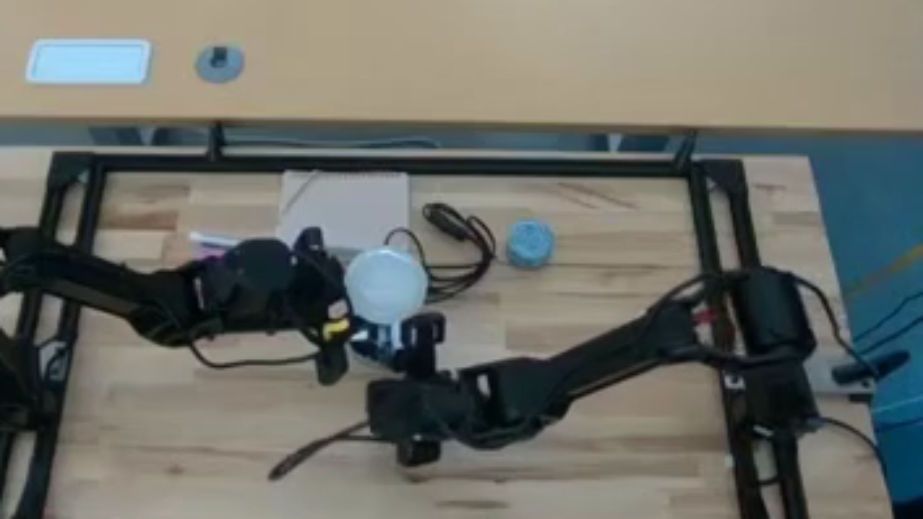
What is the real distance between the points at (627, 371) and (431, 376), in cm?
25.9
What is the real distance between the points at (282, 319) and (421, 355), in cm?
16.8
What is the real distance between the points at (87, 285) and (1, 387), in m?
0.223
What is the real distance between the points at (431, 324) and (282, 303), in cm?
17.0
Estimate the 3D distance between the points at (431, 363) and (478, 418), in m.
0.143
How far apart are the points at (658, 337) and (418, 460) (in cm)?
36.7
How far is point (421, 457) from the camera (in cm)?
98.3
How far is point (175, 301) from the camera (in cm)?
86.1
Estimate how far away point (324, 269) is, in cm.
89.0
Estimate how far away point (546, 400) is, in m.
0.799
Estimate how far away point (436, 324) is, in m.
0.953
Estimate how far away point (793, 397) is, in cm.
88.7
